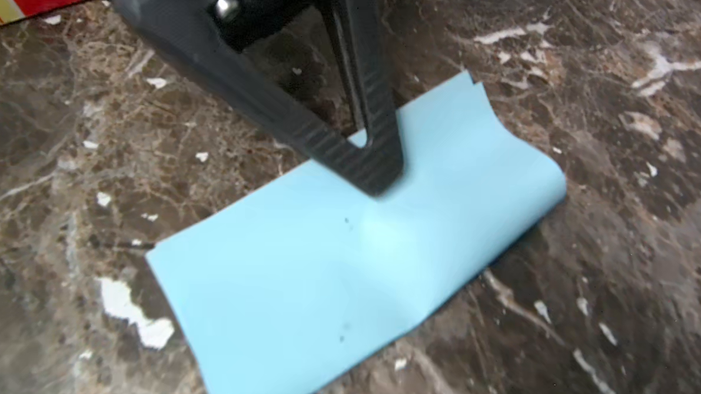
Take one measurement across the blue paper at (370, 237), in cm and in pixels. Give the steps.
Actual span: about 12.6 cm
Opposite edges: (190, 346), (526, 144)
Span in pixels = sqrt((526 - 190)^2 + (346 - 144)^2) = 392 px
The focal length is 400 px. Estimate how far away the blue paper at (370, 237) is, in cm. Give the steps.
Depth = focal length * actual span / span in pixels = 400 * 12.6 / 392 = 12.9 cm
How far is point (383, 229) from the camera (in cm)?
12.8
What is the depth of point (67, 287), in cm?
11.9
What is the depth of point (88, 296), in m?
0.12
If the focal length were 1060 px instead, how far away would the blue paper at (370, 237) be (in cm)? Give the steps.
Depth = focal length * actual span / span in pixels = 1060 * 12.6 / 392 = 34.1 cm
